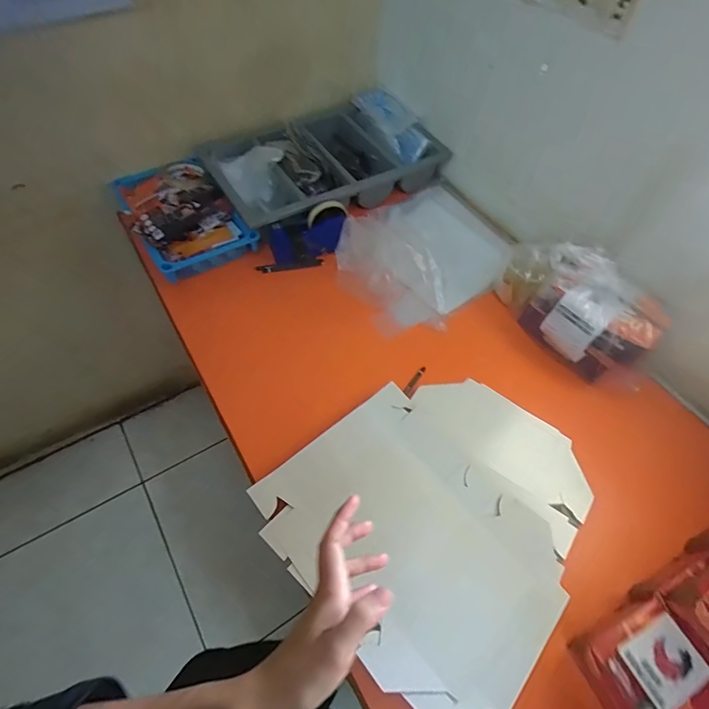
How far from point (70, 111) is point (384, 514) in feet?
2.394

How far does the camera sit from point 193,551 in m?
1.548

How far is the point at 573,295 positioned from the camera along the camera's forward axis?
0.692m

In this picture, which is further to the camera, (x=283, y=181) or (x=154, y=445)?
(x=154, y=445)

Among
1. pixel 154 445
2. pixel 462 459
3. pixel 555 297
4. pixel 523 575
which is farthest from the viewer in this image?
pixel 154 445

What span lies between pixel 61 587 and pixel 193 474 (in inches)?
21.07

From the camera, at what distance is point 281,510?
0.578 meters

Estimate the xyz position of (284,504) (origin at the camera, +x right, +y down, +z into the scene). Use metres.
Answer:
(-0.098, 0.209, 0.583)

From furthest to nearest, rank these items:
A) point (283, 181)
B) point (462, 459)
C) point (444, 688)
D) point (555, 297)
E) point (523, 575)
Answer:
point (283, 181) > point (555, 297) > point (462, 459) > point (523, 575) > point (444, 688)

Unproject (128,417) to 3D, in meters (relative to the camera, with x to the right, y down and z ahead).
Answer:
(-0.845, 0.234, 1.558)

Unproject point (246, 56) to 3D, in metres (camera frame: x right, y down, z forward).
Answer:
(-0.238, -0.657, 0.921)

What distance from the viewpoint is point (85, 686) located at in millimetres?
305

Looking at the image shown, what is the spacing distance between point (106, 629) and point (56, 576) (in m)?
0.267

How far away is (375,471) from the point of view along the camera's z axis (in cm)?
62.1

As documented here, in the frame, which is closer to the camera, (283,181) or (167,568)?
(283,181)

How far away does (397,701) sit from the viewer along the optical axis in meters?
0.487

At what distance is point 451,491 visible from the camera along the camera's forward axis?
607mm

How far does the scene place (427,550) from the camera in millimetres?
571

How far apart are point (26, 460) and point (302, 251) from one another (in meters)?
1.364

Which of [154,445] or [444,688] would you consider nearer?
[444,688]

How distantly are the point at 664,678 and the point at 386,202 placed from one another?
943mm

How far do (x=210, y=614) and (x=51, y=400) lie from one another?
0.956 meters

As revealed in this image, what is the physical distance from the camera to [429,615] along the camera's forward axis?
530 mm
